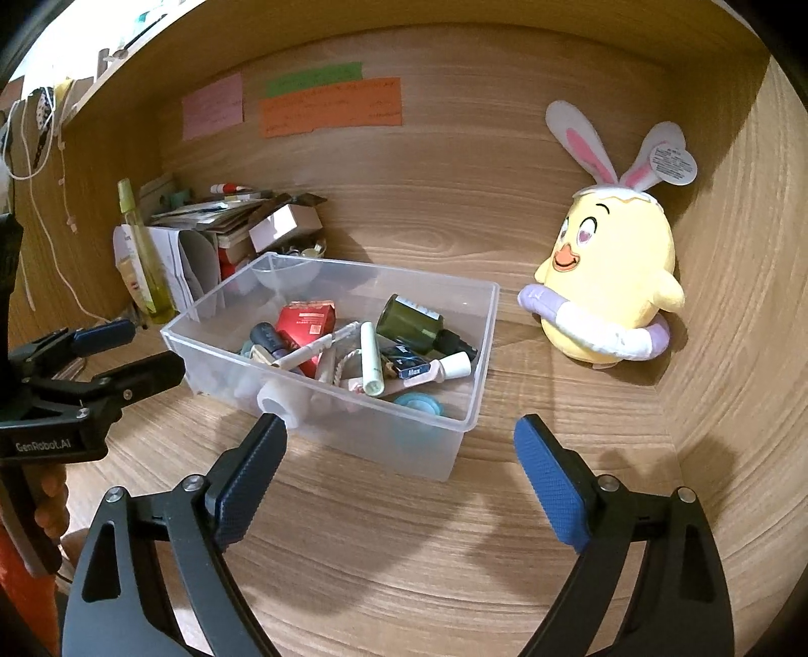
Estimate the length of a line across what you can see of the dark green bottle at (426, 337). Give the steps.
Real size: about 4.0 cm
Endpoints: (419, 353), (439, 313)
Size in pixels = sqrt((439 - 419)^2 + (353 - 313)^2) = 45 px
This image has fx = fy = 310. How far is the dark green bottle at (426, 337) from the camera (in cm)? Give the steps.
Distance = focal length * real size / size in pixels = 310 * 4.0 / 45 = 27.6 cm
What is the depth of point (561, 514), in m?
0.063
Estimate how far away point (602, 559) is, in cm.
3.9
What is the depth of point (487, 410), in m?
0.247
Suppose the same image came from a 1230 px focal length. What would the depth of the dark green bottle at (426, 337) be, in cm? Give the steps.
Distance = focal length * real size / size in pixels = 1230 * 4.0 / 45 = 109.3 cm
